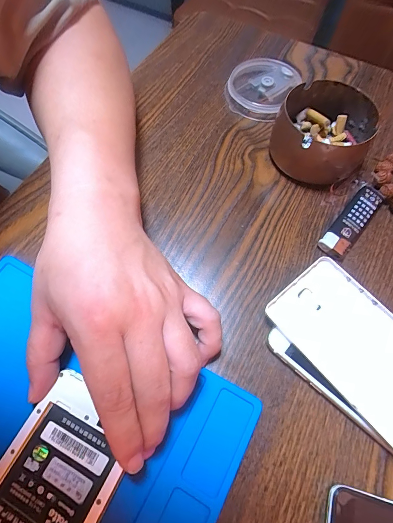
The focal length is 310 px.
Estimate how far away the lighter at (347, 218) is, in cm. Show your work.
Opposite edges: (377, 190), (327, 254)
Physical size ≈ 7.2 cm
Apparent size = sqrt((377 - 327)^2 + (254 - 190)^2) = 81 px
Distance = focal length * physical size / apparent size = 310 * 7.2 / 81 = 27.6 cm
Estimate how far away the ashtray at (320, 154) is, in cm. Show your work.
Opposite edges: (271, 133), (376, 133)
Physical size ≈ 9.9 cm
Apparent size = 376 - 271 = 105 px
Distance = focal length * physical size / apparent size = 310 * 9.9 / 105 = 29.2 cm
